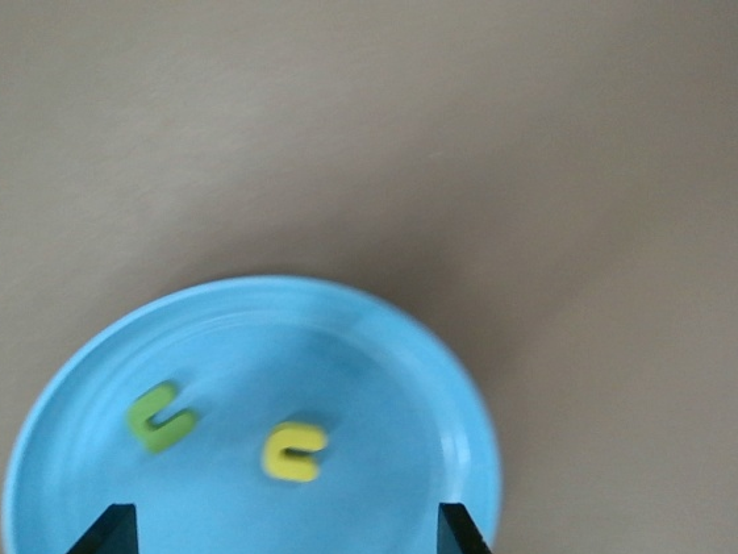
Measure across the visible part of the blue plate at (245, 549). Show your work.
Actual size ~ 18.8 cm
Edges: (13, 453), (496, 453)
Size in the image = 496 - 13 = 483 px
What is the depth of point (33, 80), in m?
0.188
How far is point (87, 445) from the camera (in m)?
0.202
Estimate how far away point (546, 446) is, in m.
0.249
